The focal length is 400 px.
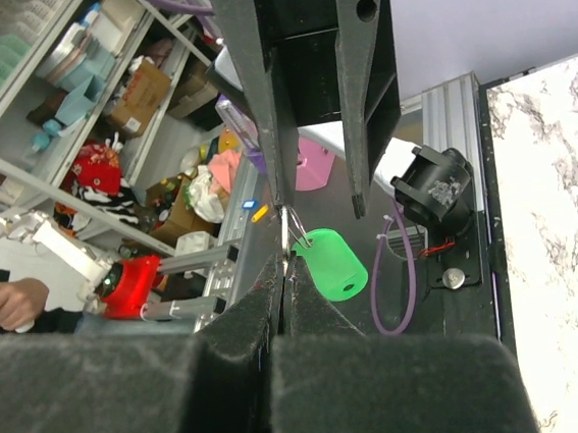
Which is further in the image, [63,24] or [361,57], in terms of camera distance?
[63,24]

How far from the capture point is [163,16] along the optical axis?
2345 millimetres

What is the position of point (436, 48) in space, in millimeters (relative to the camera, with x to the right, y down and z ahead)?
(249, -284, 657)

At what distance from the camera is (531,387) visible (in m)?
0.42

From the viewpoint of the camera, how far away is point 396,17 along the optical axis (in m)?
0.62

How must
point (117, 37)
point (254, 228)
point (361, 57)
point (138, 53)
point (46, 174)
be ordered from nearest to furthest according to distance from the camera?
point (361, 57) → point (254, 228) → point (46, 174) → point (117, 37) → point (138, 53)

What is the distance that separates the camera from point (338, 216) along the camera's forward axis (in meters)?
0.73

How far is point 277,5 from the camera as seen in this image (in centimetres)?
17.8

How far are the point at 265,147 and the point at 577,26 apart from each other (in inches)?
26.00

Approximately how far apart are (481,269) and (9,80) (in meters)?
2.01

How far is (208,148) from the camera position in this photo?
2560 mm

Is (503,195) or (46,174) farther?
(46,174)

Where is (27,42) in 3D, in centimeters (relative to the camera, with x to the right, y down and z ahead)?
(-126.5, -84.2, 194.9)

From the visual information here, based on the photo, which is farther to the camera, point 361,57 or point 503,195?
point 503,195

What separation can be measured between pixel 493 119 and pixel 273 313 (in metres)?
0.64

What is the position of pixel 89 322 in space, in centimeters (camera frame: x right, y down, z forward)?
(-50.0, 26.5, 102.0)

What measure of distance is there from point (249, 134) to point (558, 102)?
546 mm

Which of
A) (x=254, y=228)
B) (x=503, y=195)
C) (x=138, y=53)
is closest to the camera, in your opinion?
(x=503, y=195)

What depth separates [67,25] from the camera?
2.06 m

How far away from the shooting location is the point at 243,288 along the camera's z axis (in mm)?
807

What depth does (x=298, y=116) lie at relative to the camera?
0.22 metres

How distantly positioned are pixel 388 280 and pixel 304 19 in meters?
0.48

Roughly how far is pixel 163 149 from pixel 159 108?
0.42 m
